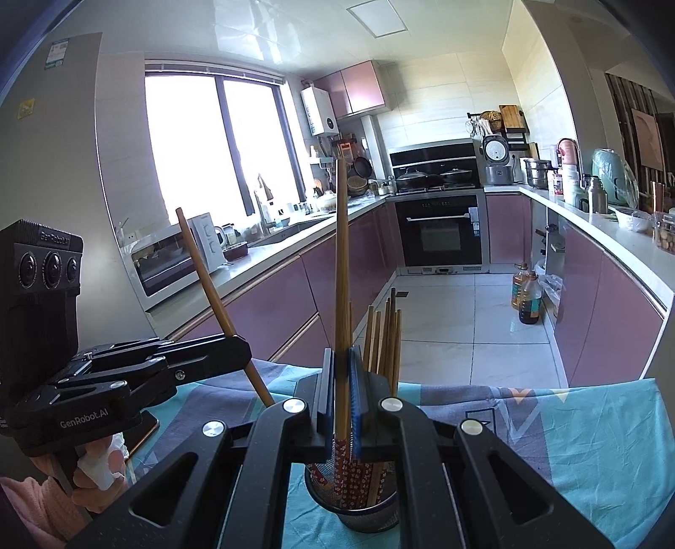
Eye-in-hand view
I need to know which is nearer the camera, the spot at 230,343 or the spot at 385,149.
the spot at 230,343

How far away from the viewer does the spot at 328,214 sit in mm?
roughly 1799 millimetres

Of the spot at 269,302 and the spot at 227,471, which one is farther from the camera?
the spot at 269,302

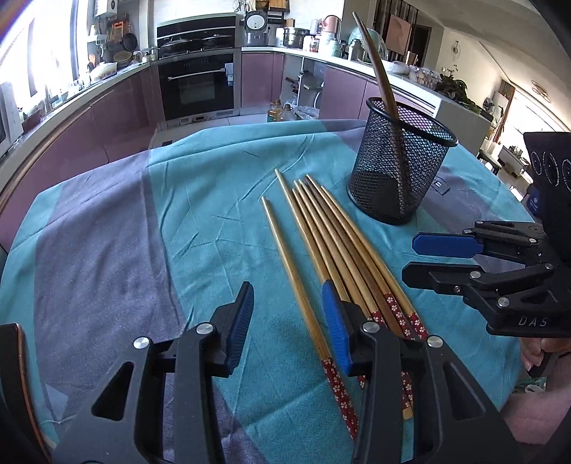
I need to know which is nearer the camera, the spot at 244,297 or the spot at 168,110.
the spot at 244,297

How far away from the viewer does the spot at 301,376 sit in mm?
roughly 104 millimetres

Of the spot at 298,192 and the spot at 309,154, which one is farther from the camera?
the spot at 309,154

